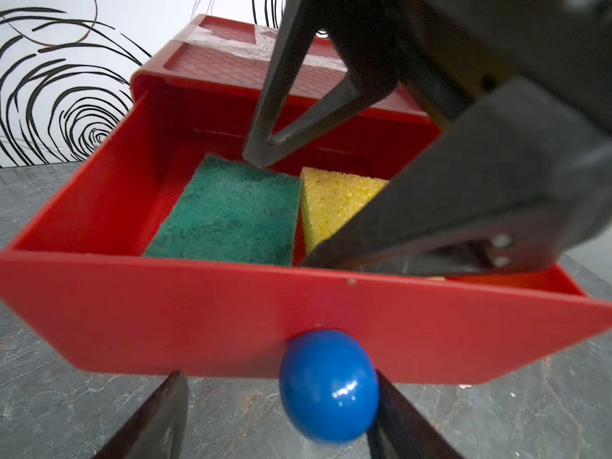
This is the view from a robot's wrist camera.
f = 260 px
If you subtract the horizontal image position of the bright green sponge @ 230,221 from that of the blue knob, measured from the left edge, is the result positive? Yes.
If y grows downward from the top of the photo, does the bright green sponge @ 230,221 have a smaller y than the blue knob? Yes.
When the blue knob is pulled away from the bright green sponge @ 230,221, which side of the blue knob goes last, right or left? Left.
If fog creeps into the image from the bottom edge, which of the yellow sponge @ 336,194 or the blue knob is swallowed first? The blue knob.
